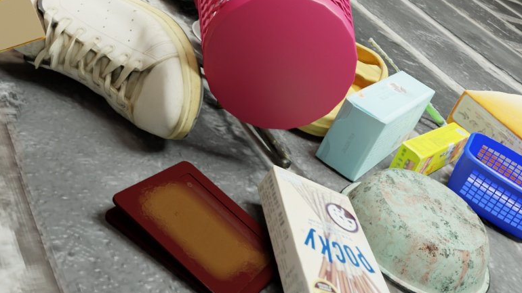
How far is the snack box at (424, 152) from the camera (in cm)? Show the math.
Endpoints: (389, 167), (470, 134)
True size: about 10.0 cm
Apparent size = sqrt((470 - 389)^2 + (167 - 134)^2) = 87 px
Focal length: about 620 px
Depth = focal length * true size / apparent size = 620 * 10.0 / 87 = 71.3 cm
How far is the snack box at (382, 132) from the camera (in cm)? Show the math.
Endpoints: (405, 72), (338, 173)
True size: about 13.3 cm
Apparent size = sqrt((405 - 338)^2 + (173 - 72)^2) = 121 px
Depth = focal length * true size / apparent size = 620 * 13.3 / 121 = 68.1 cm
